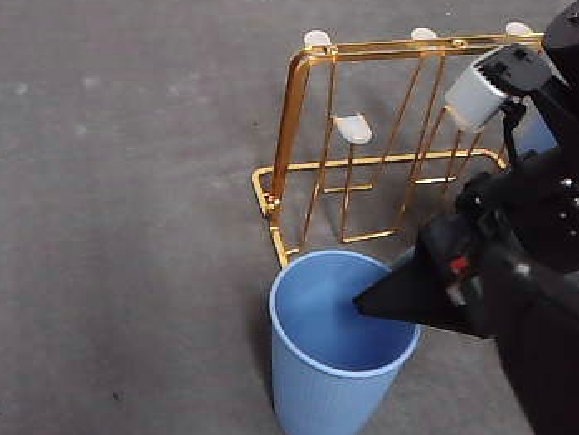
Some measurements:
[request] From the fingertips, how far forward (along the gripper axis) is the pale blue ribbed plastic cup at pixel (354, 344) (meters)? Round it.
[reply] approx. 0.27 m
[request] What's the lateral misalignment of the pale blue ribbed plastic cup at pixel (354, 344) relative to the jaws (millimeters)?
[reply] right 76 mm
